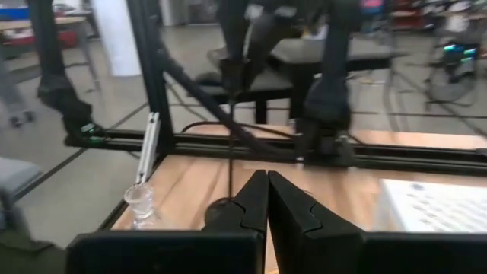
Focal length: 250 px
<question>Compute the x-y correction (tool frame, no approach) needed to point the gripper at the white perforated platform seen at (421, 206).</question>
<answer>right 5.8 in / down 3.1 in</answer>
<question>How far is the white perforated platform seen at (421, 206) from me, looking through this camera?</question>
<answer>about 8.7 in</answer>
